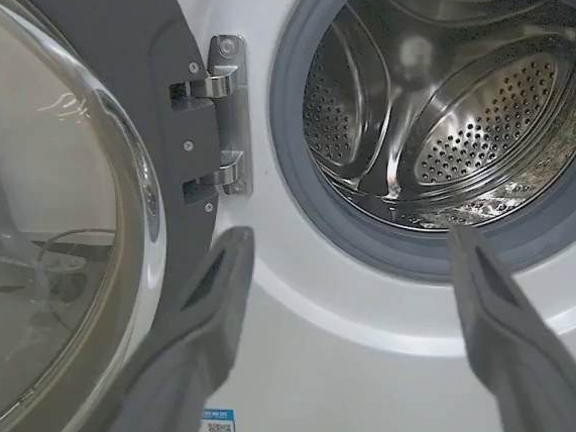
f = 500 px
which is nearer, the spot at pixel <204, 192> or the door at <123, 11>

door at <123, 11>

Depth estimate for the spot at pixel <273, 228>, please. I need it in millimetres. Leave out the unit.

481

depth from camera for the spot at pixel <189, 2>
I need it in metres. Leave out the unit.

0.39

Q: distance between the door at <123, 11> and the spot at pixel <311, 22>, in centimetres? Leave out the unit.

14

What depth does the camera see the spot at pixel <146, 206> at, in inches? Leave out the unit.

14

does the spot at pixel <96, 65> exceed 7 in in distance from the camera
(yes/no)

Yes.

